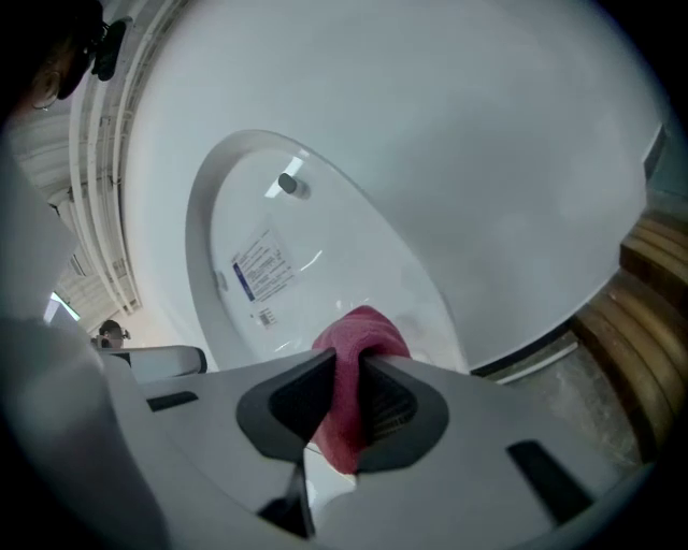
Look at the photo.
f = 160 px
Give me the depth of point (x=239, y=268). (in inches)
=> Around 10.8 inches
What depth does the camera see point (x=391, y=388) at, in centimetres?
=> Around 6.8 centimetres
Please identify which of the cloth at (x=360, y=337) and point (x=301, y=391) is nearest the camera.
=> Point (x=301, y=391)
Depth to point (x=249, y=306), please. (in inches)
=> Around 11.3 inches
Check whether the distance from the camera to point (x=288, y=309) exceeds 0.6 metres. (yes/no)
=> No
